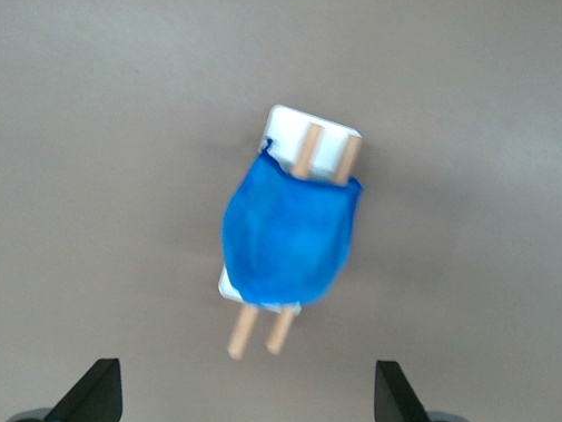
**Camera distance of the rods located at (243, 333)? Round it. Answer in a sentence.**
Its depth is about 42 centimetres.

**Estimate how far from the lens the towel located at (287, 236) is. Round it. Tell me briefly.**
About 40 centimetres.

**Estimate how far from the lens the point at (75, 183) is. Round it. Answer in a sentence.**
It's about 51 centimetres away.

